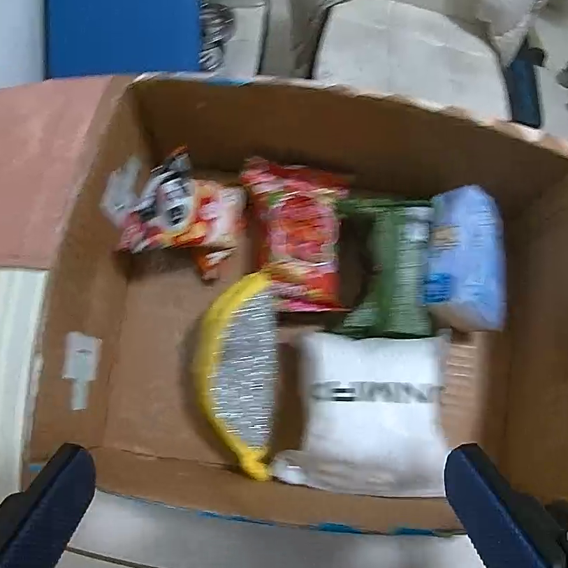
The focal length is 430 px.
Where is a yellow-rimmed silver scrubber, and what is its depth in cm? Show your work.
Location: (239, 372)
Edge pixels: (193, 375), (278, 375)
Apparent size = 278 − 193 = 85 px
Real size ≈ 5.5 cm
Depth = focal length × real size / apparent size = 430 × 5.5 / 85 = 27.8 cm
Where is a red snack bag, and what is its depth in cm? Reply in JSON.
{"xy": [304, 232], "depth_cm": 30.0}
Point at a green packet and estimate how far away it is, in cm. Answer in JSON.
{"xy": [391, 265], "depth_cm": 28.1}
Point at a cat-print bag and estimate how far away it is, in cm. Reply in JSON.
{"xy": [174, 211], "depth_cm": 27.7}
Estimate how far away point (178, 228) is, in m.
0.281
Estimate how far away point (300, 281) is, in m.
0.297
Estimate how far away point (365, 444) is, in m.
0.252
